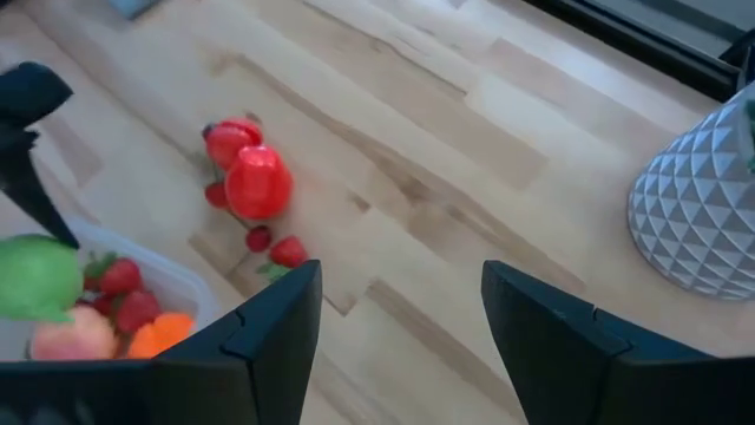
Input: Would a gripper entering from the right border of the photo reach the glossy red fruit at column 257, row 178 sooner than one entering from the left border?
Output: no
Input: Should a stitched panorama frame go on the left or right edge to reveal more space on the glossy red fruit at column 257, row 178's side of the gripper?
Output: left
